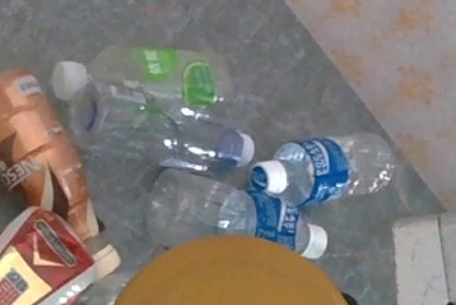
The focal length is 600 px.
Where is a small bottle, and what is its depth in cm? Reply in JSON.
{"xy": [323, 169], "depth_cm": 55.6}
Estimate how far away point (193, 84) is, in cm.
53.4
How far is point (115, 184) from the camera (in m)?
0.510
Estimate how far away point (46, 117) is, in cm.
44.1
